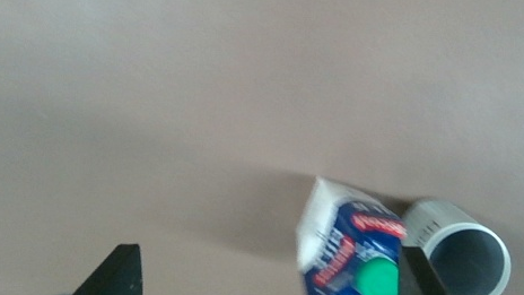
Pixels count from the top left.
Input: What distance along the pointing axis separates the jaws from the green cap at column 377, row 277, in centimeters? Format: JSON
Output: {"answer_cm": 13.8}
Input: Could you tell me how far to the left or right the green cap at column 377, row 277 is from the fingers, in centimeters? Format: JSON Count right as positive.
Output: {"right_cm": 6.7}
